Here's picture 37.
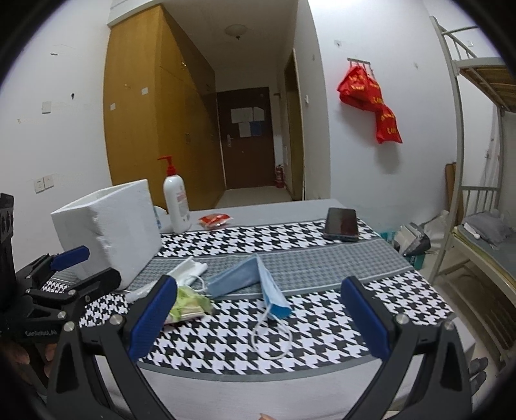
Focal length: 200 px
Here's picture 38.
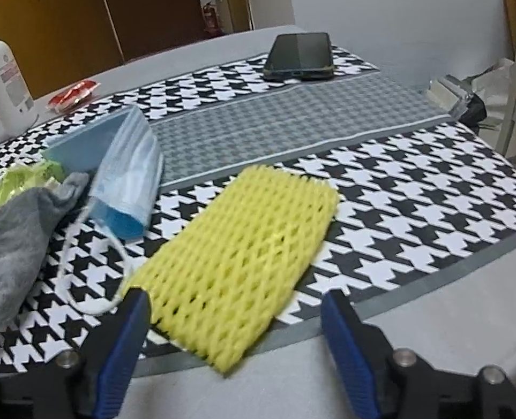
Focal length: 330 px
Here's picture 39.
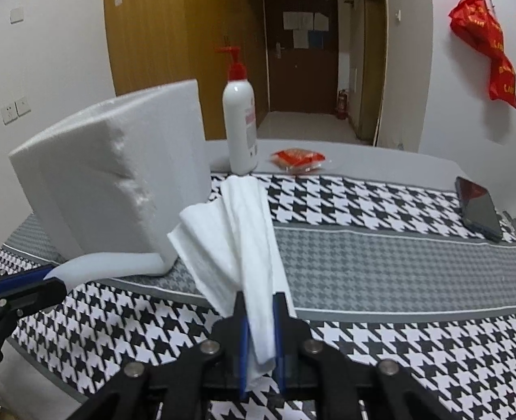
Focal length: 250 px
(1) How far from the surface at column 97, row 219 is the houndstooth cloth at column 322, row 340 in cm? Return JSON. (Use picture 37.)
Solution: {"value_cm": 35.0}
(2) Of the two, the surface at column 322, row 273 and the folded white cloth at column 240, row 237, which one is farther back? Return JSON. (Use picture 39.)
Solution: {"value": "surface at column 322, row 273"}
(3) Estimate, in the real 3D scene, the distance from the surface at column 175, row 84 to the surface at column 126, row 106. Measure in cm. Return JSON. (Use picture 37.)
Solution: {"value_cm": 60.1}
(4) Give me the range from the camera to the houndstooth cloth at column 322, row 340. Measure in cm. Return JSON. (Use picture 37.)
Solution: {"value_cm": 18.5}
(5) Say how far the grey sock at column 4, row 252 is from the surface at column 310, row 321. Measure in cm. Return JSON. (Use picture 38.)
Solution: {"value_cm": 17.1}
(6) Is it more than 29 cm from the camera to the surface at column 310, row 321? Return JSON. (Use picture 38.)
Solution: {"value": false}
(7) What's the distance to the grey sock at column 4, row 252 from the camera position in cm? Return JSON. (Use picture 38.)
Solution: {"value_cm": 14.7}
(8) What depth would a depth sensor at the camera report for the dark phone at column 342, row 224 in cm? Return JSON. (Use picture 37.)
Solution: {"value_cm": 42.0}
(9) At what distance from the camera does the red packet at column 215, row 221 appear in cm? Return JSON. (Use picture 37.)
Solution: {"value_cm": 48.8}
